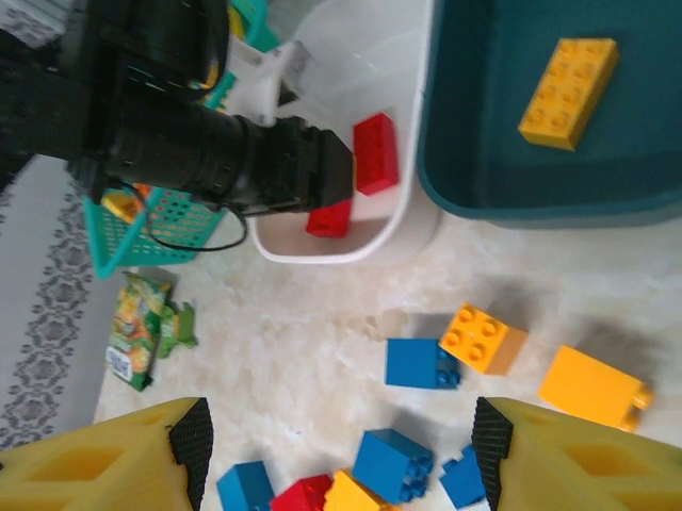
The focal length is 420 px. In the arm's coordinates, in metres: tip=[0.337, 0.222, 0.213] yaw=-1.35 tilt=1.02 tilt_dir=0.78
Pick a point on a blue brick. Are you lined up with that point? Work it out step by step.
Blue brick: at (418, 362)
Going straight down, the gripper lands at: (575, 413)
Gap right in the image ≈ -0.080 m
Gap up in the image ≈ 0.032 m
Image right, in the arm's axes = (cos(yaw), sin(yaw)) = (cos(-1.35), sin(-1.35)) = (0.219, -0.976)
Image up, in the arm's axes = (-sin(yaw), cos(yaw)) = (0.976, 0.219)
Move = gap right × image right + gap up × image up = -0.080 × (0.219, -0.976) + 0.032 × (0.976, 0.219) = (0.014, 0.085) m
Target = tip + move = (0.337, 0.222) + (0.014, 0.085) = (0.351, 0.307) m
Distance to move = √(0.014² + 0.085²) = 0.086 m
Lined up (within 0.02 m)? 0.086 ≥ 0.02, so no
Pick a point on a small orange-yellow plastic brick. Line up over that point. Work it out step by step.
Small orange-yellow plastic brick: at (579, 71)
Going straight down, the gripper lands at: (575, 413)
Gap right in the image ≈ 0.046 m
Gap up in the image ≈ 0.198 m
Image right, in the arm's axes = (cos(yaw), sin(yaw)) = (cos(-1.35), sin(-1.35)) = (0.219, -0.976)
Image up, in the arm's axes = (-sin(yaw), cos(yaw)) = (0.976, 0.219)
Move = gap right × image right + gap up × image up = 0.046 × (0.219, -0.976) + 0.198 × (0.976, 0.219) = (0.203, -0.002) m
Target = tip + move = (0.337, 0.222) + (0.203, -0.002) = (0.540, 0.220) m
Distance to move = √(0.203² + (-0.002)²) = 0.203 m
Lined up before the move (within 0.02 m)? 0.203 ≥ 0.02, so no
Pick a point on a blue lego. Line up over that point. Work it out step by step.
Blue lego: at (394, 465)
Going straight down, the gripper lands at: (575, 413)
Gap right in the image ≈ -0.103 m
Gap up in the image ≈ -0.030 m
Image right, in the arm's axes = (cos(yaw), sin(yaw)) = (cos(-1.35), sin(-1.35)) = (0.219, -0.976)
Image up, in the arm's axes = (-sin(yaw), cos(yaw)) = (0.976, 0.219)
Move = gap right × image right + gap up × image up = -0.103 × (0.219, -0.976) + (-0.030) × (0.976, 0.219) = (-0.052, 0.094) m
Target = tip + move = (0.337, 0.222) + (-0.052, 0.094) = (0.285, 0.316) m
Distance to move = √((-0.052)² + 0.094²) = 0.107 m
Lined up before the move (within 0.02 m)? 0.107 ≥ 0.02, so no
